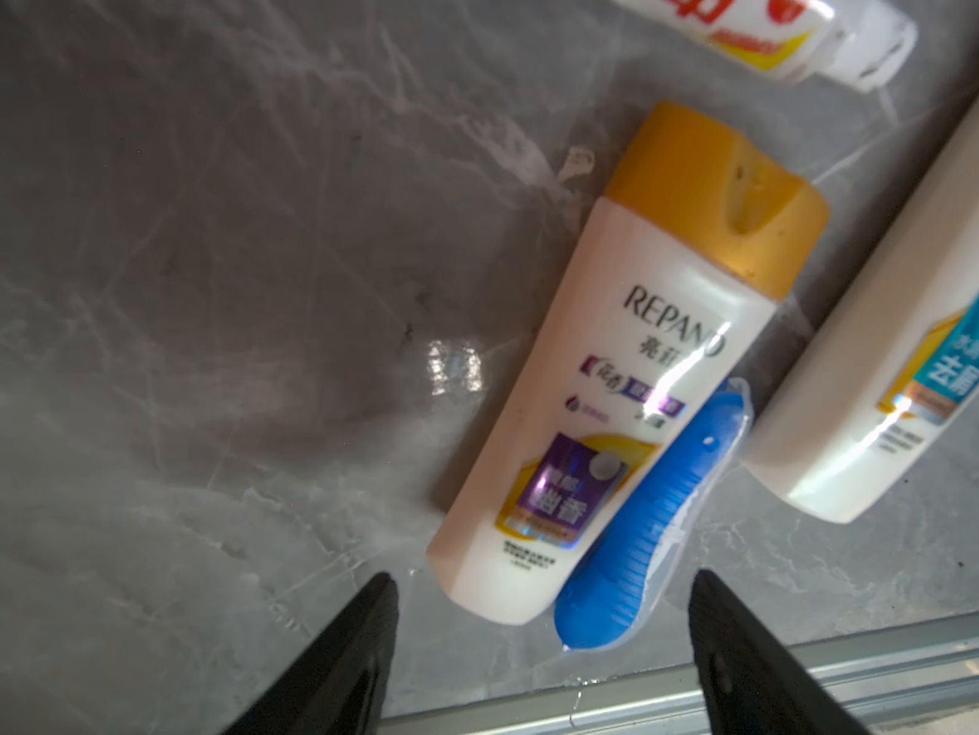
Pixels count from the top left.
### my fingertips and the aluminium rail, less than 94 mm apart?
No.

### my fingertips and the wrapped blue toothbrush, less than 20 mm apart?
No.

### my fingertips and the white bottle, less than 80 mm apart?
Yes.

